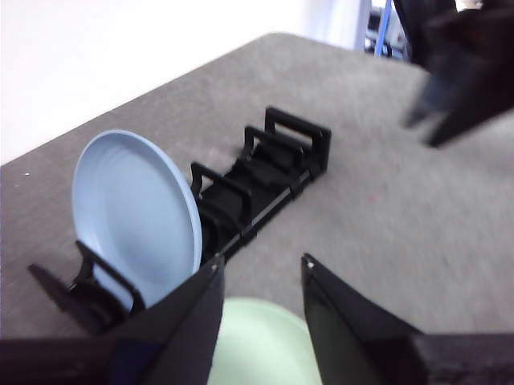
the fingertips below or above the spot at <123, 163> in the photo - below
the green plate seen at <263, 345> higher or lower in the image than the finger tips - lower
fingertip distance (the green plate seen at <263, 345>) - 282 mm
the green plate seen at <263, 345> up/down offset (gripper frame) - down by 211 mm
